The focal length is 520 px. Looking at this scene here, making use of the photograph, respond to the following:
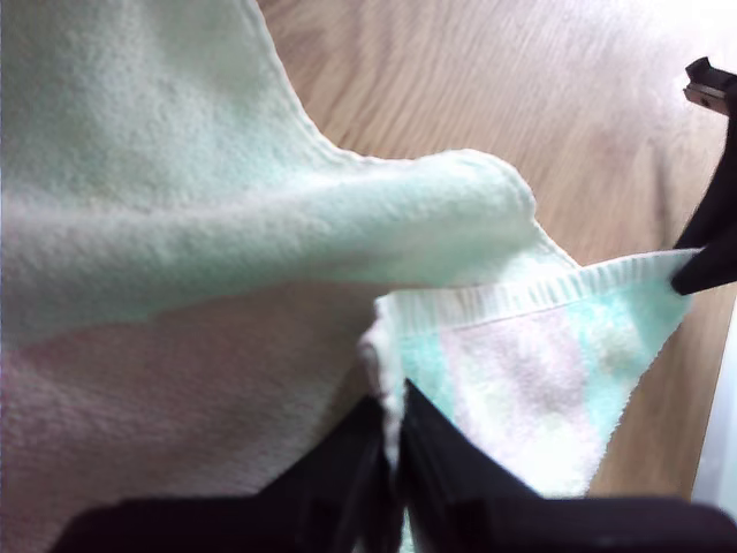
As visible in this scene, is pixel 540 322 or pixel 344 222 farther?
pixel 540 322

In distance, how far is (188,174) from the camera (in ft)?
0.438

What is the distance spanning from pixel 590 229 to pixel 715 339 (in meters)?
0.131

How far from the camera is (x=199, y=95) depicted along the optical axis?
13.8 cm

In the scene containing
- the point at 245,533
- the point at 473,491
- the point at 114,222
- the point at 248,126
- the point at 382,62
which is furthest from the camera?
the point at 382,62

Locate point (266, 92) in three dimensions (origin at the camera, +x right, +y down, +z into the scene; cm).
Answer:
(-3.1, -5.4, 14.9)

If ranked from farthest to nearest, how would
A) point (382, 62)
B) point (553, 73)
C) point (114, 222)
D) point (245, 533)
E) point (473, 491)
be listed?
point (553, 73), point (382, 62), point (114, 222), point (473, 491), point (245, 533)

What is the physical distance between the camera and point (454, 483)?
0.082 m

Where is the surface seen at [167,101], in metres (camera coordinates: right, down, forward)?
(-0.053, -0.046, 0.132)

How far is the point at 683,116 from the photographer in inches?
12.33

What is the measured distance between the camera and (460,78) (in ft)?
0.669

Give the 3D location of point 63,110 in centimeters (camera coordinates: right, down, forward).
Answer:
(-7.1, -3.9, 11.8)

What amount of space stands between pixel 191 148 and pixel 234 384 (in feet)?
0.203

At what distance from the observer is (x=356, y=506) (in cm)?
8.3

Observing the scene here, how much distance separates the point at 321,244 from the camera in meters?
0.135

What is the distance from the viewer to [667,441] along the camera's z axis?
26.3cm

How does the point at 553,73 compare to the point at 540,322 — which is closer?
the point at 540,322

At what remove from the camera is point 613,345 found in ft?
0.701

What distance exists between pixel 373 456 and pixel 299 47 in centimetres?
12.7

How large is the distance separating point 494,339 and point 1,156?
0.150m

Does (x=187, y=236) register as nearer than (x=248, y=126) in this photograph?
Yes

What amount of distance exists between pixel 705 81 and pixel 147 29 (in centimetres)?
26.1

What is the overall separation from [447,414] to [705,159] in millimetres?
268
